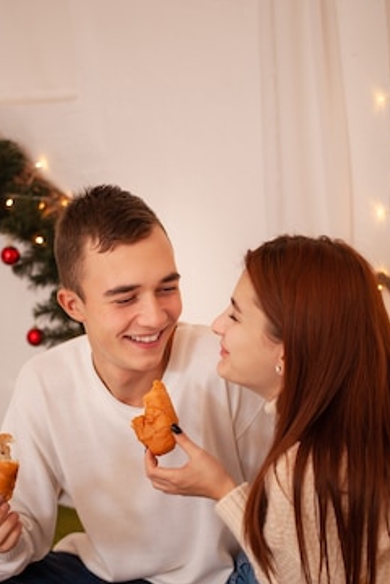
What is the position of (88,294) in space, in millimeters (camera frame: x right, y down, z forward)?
(-254, 6, 2565)

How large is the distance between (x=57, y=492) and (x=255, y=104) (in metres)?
1.67

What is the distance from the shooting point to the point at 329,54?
338cm

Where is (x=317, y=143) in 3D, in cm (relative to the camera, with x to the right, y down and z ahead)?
(39, -47, 344)

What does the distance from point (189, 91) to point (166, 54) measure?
0.57 ft

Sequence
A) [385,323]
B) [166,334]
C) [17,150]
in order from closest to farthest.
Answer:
[385,323] < [166,334] < [17,150]

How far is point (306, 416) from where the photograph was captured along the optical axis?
1951 millimetres

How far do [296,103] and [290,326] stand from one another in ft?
5.08

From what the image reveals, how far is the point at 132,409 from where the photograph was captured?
2633 millimetres

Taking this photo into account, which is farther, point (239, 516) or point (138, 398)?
point (138, 398)

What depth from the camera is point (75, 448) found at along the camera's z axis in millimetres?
2672

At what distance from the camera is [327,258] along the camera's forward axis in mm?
2040

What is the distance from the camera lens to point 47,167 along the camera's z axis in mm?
4511

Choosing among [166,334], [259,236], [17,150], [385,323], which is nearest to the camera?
[385,323]

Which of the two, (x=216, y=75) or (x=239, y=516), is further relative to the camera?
(x=216, y=75)

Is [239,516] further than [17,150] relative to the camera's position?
No

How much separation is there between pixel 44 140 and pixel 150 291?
7.02 ft

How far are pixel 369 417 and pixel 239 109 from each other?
209 centimetres

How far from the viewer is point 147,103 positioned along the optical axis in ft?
13.5

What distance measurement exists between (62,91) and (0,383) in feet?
4.53

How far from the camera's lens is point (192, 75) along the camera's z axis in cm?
396

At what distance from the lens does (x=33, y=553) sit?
2.61m

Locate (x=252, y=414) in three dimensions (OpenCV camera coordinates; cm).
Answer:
(15, 31, 270)
